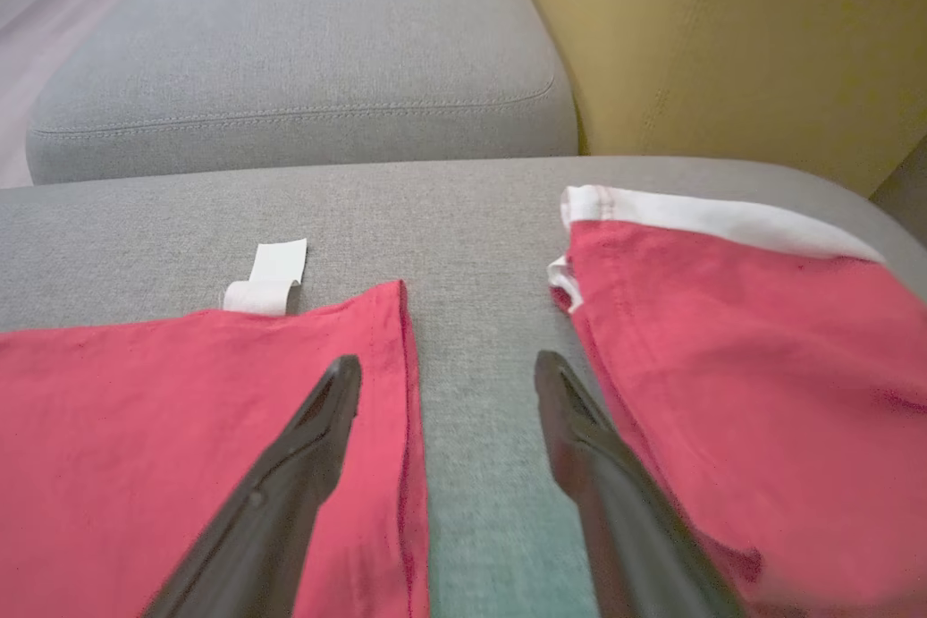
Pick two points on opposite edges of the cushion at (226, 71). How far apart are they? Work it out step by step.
Physical size ≈ 50.1 cm
Edges: (49, 81), (555, 53)
Size in pixels = √((555 − 49)² + (81 − 53)²) = 507 px
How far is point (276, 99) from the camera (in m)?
0.383
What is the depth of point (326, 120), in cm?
38.5
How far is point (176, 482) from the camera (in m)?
0.147
